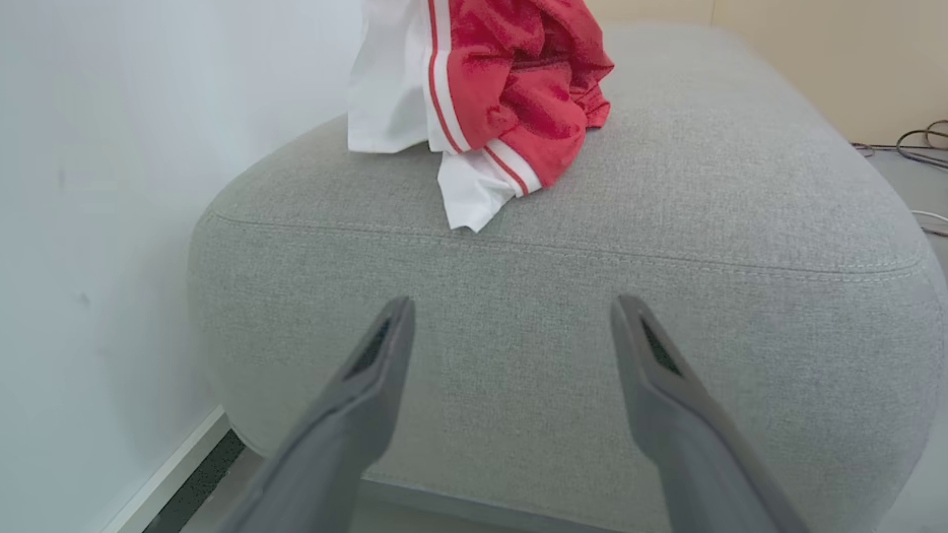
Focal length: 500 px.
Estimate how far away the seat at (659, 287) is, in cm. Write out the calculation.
Actual span ~ 51.0 cm
Edge pixels: (188, 277), (947, 294)
Apparent span = sqrt((947 - 188)**2 + (294 - 277)**2) = 759 px
Depth = focal length * actual span / apparent span = 500 * 51.0 / 759 = 33.6 cm
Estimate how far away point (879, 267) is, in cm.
27.8
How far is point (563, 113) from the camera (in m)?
0.335
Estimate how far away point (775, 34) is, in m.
1.191
